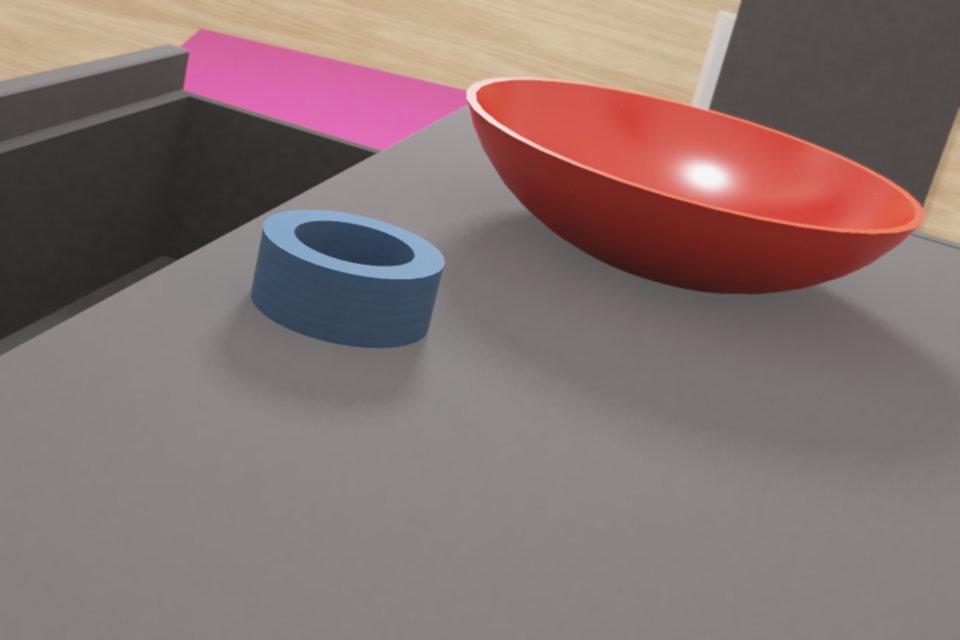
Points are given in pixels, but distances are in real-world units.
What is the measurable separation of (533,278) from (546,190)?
0.027 m

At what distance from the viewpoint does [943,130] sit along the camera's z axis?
10.115 feet

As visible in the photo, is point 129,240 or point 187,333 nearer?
point 187,333

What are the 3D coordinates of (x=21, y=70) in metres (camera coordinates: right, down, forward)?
(-1.209, -0.658, 3.612)

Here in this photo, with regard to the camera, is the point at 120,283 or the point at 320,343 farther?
the point at 120,283

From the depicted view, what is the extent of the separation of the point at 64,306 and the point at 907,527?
40.3cm

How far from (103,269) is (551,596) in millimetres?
423

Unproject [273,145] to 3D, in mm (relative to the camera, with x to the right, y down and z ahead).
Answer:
(-99, -83, 654)

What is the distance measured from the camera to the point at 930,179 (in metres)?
3.124

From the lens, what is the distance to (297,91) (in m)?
1.653

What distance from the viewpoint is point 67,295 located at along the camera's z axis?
601mm

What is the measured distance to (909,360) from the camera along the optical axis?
0.437m

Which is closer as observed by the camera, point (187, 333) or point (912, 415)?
point (187, 333)

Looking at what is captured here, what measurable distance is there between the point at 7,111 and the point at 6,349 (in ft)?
0.314

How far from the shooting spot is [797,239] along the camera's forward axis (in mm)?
405

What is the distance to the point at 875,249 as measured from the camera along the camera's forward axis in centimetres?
42.6

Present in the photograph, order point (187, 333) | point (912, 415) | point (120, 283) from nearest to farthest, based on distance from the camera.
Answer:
point (187, 333) < point (912, 415) < point (120, 283)

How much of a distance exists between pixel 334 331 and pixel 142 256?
13.75 inches

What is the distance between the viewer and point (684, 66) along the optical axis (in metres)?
3.241

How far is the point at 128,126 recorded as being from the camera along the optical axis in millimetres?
607

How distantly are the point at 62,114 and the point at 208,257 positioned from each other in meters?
0.223

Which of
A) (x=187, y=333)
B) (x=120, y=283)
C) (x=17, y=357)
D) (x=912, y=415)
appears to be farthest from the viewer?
(x=120, y=283)

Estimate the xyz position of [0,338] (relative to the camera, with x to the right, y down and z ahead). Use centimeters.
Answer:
(-19.5, 0.8, 55.7)
